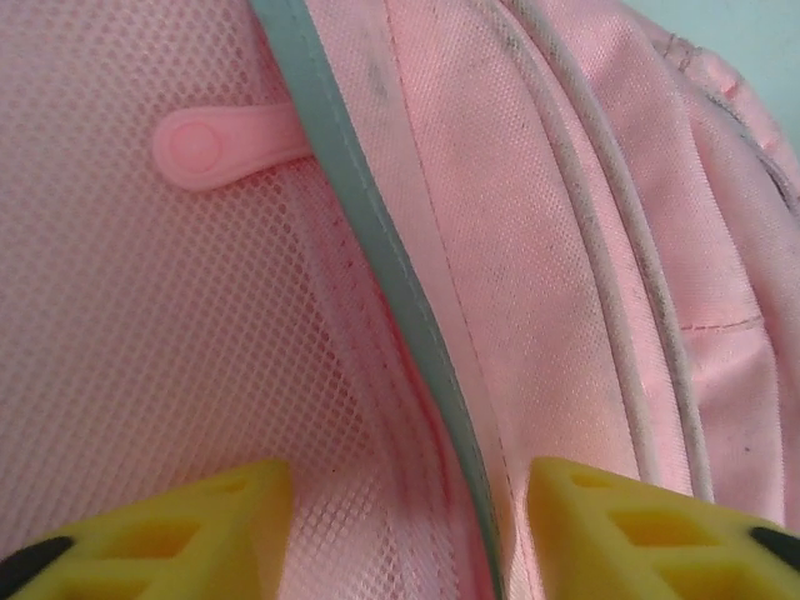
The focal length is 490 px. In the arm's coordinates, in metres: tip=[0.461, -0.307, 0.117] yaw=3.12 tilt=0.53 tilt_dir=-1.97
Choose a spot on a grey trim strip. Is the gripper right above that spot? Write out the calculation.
Grey trim strip: pixel (400, 313)
Spot straight below the gripper: (408, 482)
Offset right in the picture ≈ -0.005 m
Offset up in the picture ≈ 0.032 m
Picture right, in the arm's axes = (cos(yaw), sin(yaw)) = (cos(3.12), sin(3.12)) = (-1.000, 0.022)
Picture up, in the arm's axes = (-sin(yaw), cos(yaw)) = (-0.022, -1.000)
Move = offset right * picture right + offset up * picture up = -0.005 * (-1.000, 0.022) + 0.032 * (-0.022, -1.000) = (0.004, -0.032) m
New position = tip + move = (0.461, -0.307) + (0.004, -0.032) = (0.465, -0.339) m
Length of the move = sqrt(0.004^2 + (-0.032)^2) = 0.032 m
Lined up (within 0.02 m)? 0.032 >= 0.02, so no
